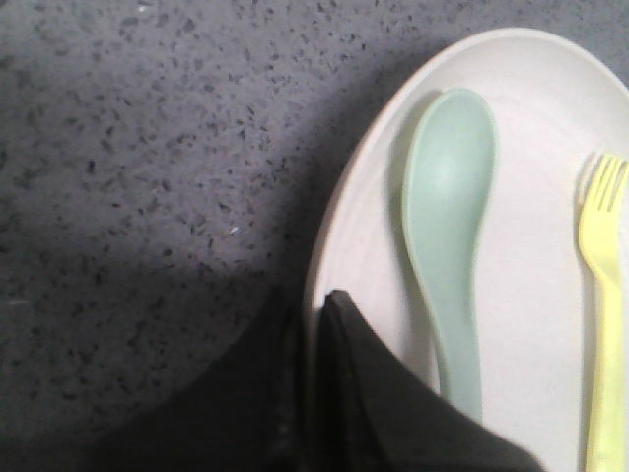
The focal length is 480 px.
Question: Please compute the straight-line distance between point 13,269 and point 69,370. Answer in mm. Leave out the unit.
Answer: 25

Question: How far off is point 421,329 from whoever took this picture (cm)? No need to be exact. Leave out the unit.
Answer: 16

